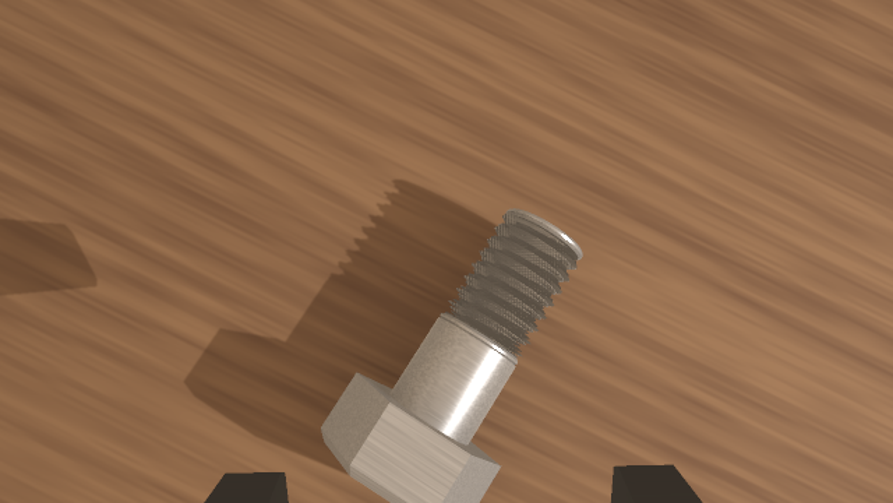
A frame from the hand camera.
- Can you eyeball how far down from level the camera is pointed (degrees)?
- 82 degrees
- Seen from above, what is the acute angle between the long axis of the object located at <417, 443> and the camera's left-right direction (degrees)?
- 57 degrees
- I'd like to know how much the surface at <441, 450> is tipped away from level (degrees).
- 0 degrees
